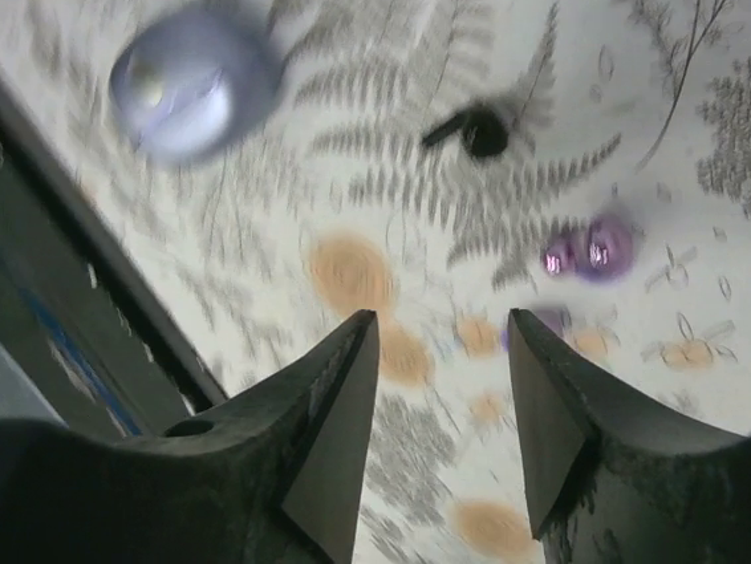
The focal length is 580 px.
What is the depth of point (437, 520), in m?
0.29
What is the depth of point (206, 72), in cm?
18.3
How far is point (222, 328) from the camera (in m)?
0.28
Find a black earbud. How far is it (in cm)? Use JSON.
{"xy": [484, 136], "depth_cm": 18.1}
